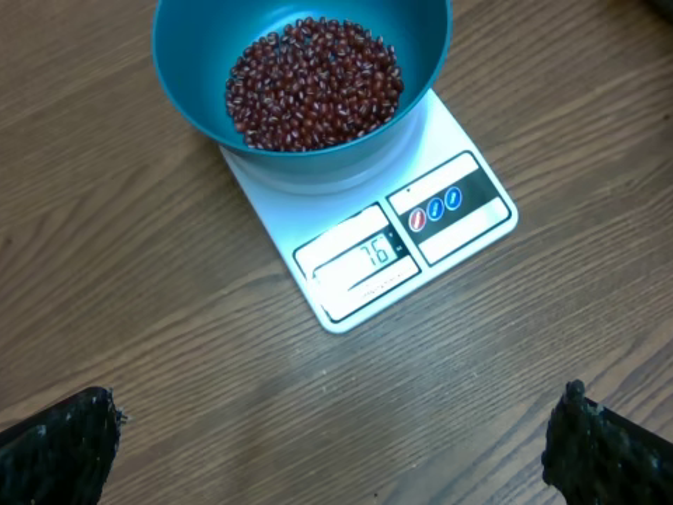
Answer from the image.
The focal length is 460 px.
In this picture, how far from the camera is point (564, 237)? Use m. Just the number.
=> 0.315
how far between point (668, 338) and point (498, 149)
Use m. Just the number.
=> 0.170
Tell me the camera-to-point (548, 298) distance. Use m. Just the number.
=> 0.305
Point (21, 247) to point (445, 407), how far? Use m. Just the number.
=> 0.329
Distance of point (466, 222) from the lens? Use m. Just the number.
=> 0.306
